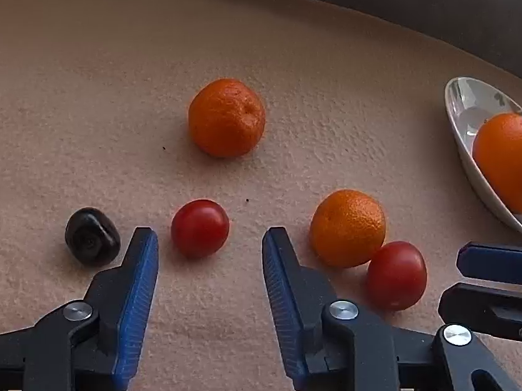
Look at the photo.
is the small red tomato seen at <199, 227> less than 13mm across

no

Getting the dark fruit seen at <91, 235> to the small red tomato seen at <199, 227> means moving it which way on screen, right or left?

right

